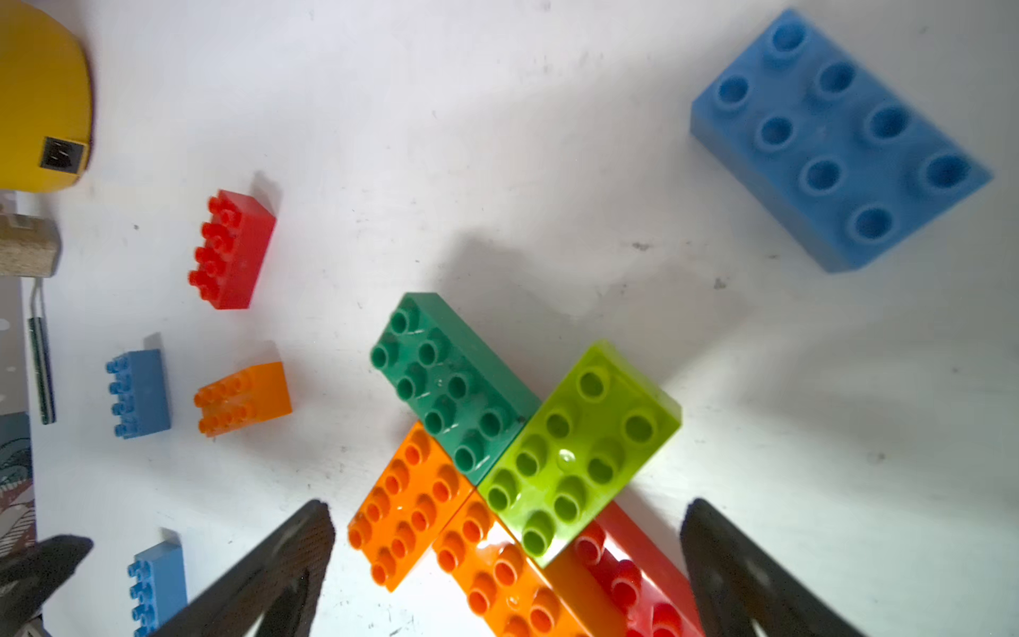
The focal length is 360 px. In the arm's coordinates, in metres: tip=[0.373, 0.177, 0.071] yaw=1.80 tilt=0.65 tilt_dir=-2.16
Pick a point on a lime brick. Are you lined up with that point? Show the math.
Lime brick: at (579, 441)
Going straight down, the gripper lands at: (539, 484)
Gap right in the picture ≈ 0.013 m
Gap up in the picture ≈ 0.015 m
Picture right, in the arm's axes = (cos(yaw), sin(yaw)) = (cos(1.80), sin(1.80)) = (-0.227, 0.974)
Picture up, in the arm's axes = (-sin(yaw), cos(yaw)) = (-0.974, -0.227)
Move = gap right × picture right + gap up × picture up = 0.013 × (-0.227, 0.974) + 0.015 × (-0.974, -0.227) = (-0.018, 0.009) m
Target = tip + move = (0.373, 0.177) + (-0.018, 0.009) = (0.355, 0.186) m
Length of the move = √((-0.018)² + 0.009²) = 0.02012 m
Lined up (within 0.02 m)? 0.02012 ≥ 0.02, so no
